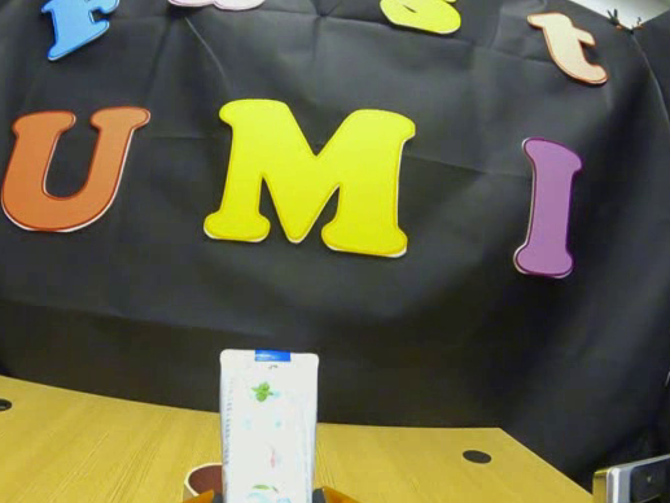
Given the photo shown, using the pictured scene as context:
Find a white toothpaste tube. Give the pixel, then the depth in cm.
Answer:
(267, 459), 11.0 cm

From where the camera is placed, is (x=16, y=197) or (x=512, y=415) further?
(x=512, y=415)

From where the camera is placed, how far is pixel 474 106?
29.74 inches

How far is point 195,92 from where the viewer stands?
70.0 cm

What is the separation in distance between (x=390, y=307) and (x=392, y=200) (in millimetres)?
208

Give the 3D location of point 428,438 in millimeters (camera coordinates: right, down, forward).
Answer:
(181, 370, 663)

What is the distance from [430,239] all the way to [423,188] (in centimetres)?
10.2

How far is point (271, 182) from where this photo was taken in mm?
687

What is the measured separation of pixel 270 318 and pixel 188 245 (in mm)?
195

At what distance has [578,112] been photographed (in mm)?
779

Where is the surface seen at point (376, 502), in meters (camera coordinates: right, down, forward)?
(0.065, 0.347, 0.427)

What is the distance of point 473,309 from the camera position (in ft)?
2.353

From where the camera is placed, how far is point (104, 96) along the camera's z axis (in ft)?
2.223

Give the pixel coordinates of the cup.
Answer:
[202,481]

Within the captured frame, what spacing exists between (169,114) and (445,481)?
833mm

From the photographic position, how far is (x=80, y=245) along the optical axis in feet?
2.062

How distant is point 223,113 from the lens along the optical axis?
2.285 feet
